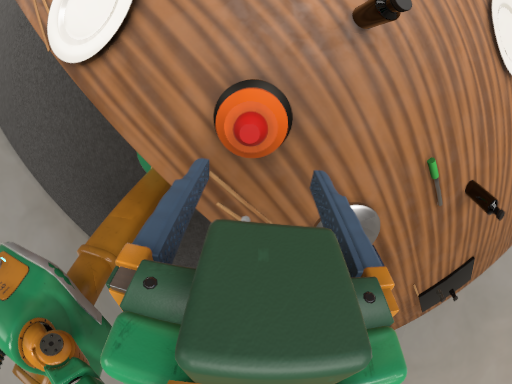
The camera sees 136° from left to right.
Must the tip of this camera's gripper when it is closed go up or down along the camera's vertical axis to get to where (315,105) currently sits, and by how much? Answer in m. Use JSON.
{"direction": "up", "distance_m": 0.137}

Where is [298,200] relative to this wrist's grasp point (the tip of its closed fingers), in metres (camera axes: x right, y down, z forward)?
(0.085, 0.032, 0.281)

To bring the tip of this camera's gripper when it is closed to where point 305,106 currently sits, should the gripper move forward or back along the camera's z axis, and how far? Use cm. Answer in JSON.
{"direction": "forward", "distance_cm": 18.2}

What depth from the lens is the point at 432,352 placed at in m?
0.87

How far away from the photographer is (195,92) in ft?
1.12

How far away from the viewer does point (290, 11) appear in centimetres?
26.4

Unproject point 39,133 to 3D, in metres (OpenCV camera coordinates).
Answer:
(-1.785, -0.482, 1.095)

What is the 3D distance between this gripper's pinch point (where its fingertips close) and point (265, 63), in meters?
0.25

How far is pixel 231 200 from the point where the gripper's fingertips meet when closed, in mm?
292

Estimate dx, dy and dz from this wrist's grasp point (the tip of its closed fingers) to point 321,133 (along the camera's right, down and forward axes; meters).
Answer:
(0.116, -0.092, 0.206)

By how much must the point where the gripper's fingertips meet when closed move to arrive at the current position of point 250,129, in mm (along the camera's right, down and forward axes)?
(-10, -58, 75)

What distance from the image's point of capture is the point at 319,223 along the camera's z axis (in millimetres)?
461

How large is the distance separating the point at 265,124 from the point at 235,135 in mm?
39

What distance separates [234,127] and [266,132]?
4.0 centimetres

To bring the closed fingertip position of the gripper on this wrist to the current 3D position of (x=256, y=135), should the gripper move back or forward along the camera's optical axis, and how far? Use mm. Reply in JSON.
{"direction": "forward", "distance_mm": 79}

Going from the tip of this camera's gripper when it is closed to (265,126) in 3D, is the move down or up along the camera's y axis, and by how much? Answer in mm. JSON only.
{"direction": "up", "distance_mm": 65}

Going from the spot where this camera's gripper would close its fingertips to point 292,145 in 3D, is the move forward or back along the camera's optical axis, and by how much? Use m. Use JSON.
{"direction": "forward", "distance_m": 0.220}

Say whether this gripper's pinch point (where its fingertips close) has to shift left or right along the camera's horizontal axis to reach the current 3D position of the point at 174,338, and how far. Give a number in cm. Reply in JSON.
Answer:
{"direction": "left", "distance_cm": 2.3}

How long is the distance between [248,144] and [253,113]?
39 mm

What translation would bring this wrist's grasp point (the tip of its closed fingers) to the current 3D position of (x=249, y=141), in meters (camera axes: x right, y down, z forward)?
(-0.012, -0.045, 0.083)
